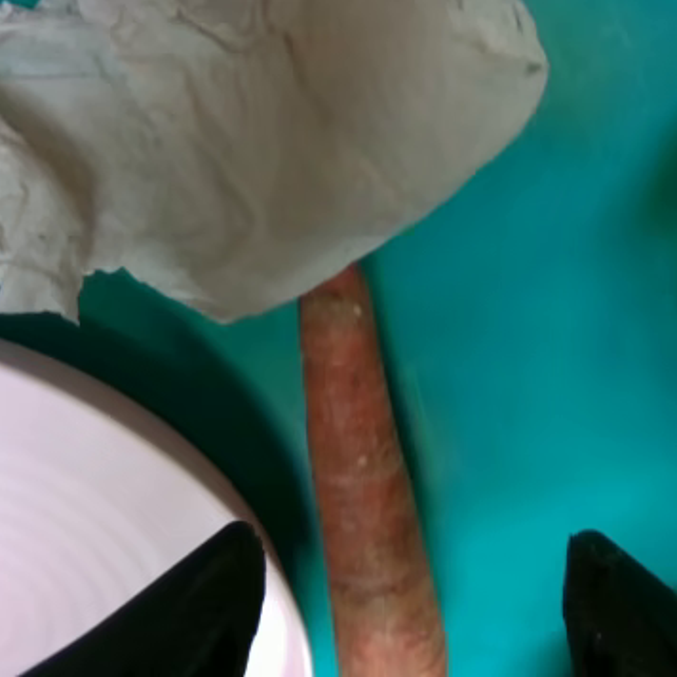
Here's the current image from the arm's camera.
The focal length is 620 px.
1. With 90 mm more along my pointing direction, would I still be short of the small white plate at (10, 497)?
no
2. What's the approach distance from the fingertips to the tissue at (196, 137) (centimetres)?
3.0 cm
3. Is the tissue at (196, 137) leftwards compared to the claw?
yes
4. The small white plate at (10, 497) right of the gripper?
no
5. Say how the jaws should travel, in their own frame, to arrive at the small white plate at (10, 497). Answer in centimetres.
left: 9.6 cm, down: 2.6 cm and forward: 4.3 cm
